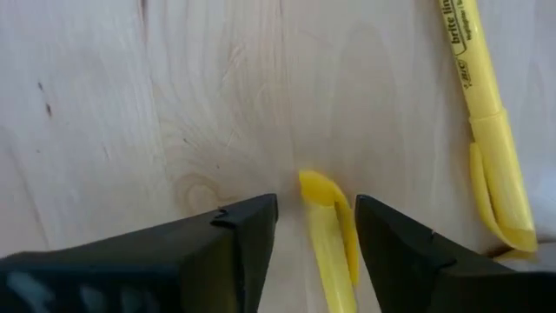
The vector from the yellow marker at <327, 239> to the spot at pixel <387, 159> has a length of 35 mm.
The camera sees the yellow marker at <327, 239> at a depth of 101 mm.
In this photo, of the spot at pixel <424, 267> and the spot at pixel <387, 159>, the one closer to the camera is the spot at pixel <424, 267>.
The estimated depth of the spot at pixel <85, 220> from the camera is 92 mm.
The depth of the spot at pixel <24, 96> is 79 mm.
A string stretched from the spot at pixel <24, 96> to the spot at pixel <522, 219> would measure 172 mm.
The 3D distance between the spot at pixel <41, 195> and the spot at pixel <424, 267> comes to 109 mm.
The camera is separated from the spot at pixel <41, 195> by 86 mm.
